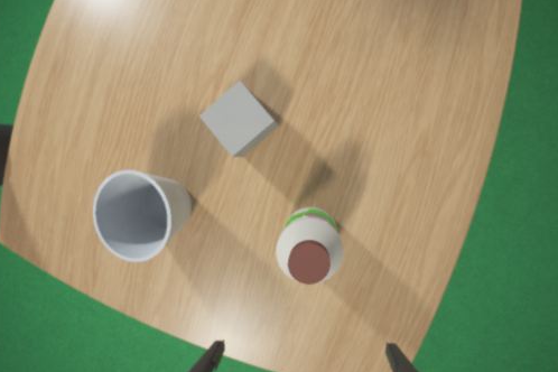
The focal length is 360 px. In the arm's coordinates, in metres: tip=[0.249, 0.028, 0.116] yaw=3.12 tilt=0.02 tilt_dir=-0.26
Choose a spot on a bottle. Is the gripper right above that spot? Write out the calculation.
Bottle: pixel (309, 247)
Going straight down, the gripper lands at: (309, 265)
Gap right in the image ~ 0.000 m
Gap up in the image ~ 0.013 m
Image right, in the arm's axes = (cos(yaw), sin(yaw)) = (cos(3.12), sin(3.12)) = (-1.000, 0.022)
Image up, in the arm's axes = (-sin(yaw), cos(yaw)) = (-0.022, -1.000)
Move = gap right * image right + gap up * image up = 0.000 * (-1.000, 0.022) + 0.013 * (-0.022, -1.000) = (0.000, -0.013) m
Goal = tip + move = (0.249, 0.028) + (0.000, -0.013) = (0.249, 0.015) m
Distance to move = sqrt(0.000**2 + (-0.013)**2) = 0.013 m
Lined up (within 0.02 m)? 0.013 < 0.02, so yes
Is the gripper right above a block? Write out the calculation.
Block: pixel (239, 120)
Going straight down, the gripper lands at: (309, 265)
Gap right in the image ~ -0.063 m
Gap up in the image ~ 0.107 m
Image right, in the arm's axes = (cos(yaw), sin(yaw)) = (cos(3.12), sin(3.12)) = (-1.000, 0.022)
Image up, in the arm's axes = (-sin(yaw), cos(yaw)) = (-0.022, -1.000)
Move = gap right * image right + gap up * image up = -0.063 * (-1.000, 0.022) + 0.107 * (-0.022, -1.000) = (0.061, -0.108) m
Goal = tip + move = (0.249, 0.028) + (0.061, -0.108) = (0.310, -0.080) m
Distance to move = sqrt(0.061**2 + (-0.108)**2) = 0.124 m
Lined up (within 0.02 m)? 0.124 >= 0.02, so no
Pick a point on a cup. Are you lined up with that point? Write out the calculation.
Cup: pixel (139, 213)
Going straight down, the gripper lands at: (309, 265)
Gap right in the image ~ -0.176 m
Gap up in the image ~ 0.016 m
Image right, in the arm's axes = (cos(yaw), sin(yaw)) = (cos(3.12), sin(3.12)) = (-1.000, 0.022)
Image up, in the arm's axes = (-sin(yaw), cos(yaw)) = (-0.022, -1.000)
Move = gap right * image right + gap up * image up = -0.176 * (-1.000, 0.022) + 0.016 * (-0.022, -1.000) = (0.176, -0.020) m
Goal = tip + move = (0.249, 0.028) + (0.176, -0.020) = (0.425, 0.008) m
Distance to move = sqrt(0.176**2 + (-0.020)**2) = 0.177 m
Lined up (within 0.02 m)? 0.177 >= 0.02, so no
